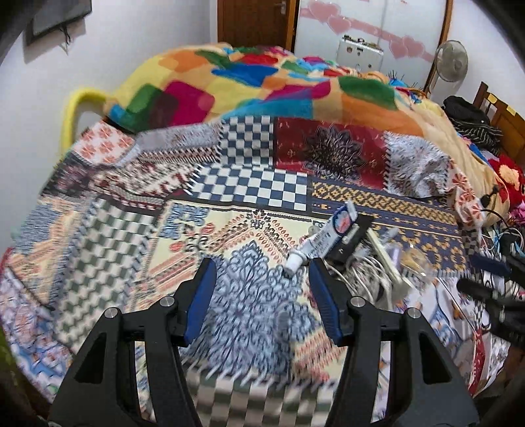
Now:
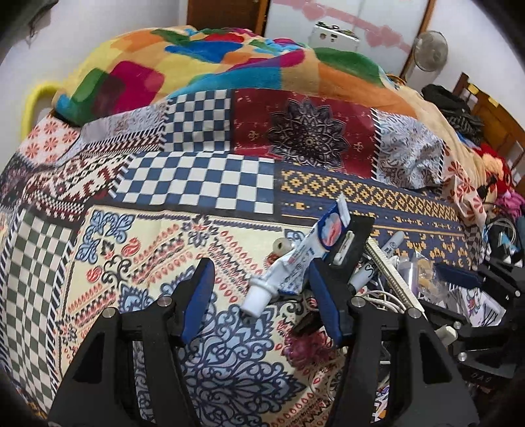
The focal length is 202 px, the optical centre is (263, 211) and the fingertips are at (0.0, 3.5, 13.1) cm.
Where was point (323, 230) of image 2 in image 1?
[336, 221]
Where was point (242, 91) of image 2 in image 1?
[283, 118]
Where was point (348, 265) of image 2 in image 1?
[351, 244]
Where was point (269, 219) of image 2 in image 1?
[303, 214]
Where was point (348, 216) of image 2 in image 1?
[355, 214]
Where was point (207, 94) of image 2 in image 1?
[254, 119]
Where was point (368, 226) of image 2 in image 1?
[369, 221]
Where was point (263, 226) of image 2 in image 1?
[299, 218]
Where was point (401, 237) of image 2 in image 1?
[396, 231]
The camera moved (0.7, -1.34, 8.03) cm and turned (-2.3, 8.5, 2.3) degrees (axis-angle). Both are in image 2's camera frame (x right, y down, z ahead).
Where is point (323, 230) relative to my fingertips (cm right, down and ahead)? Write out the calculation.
Same point in image 1: (336, 221)
Lens distortion: small
With the camera's turn undone = (336, 221) rotated by (2.3, -8.5, -2.3) degrees = (304, 210)
Parallax in y = 210 - 230 = -20 px
Pixels from centre = 210 - 211 = -1 px
Depth = (focal length * move down - pixels from centre * move ahead) / parallax = (202 * (-1.34) - (-1) * 8.03) / (-20) = (-270.68 - (-8.03)) / (-20) = -262.65 / (-20) = 13.1 cm
Right of the camera ≈ 4.1 cm
Down from the camera ≈ 1.3 cm
Offset = (right, down, depth) - fingertips = (4.1, 1.3, 13.1) - (0.0, 3.5, 13.1) = (4.1, -2.2, 0.0) cm
Between the fingers? no
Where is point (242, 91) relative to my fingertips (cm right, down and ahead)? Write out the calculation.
Same point in image 1: (283, 118)
Lens distortion: too large to triangulate
Depth ≈ 22.6 cm
Right of the camera ≈ -2.6 cm
Down from the camera ≈ -15.5 cm
Offset = (right, down, depth) - fingertips = (-2.6, -15.5, 22.6) - (0.0, 3.5, 13.1) = (-2.6, -19.0, 9.5) cm
Between the fingers? no
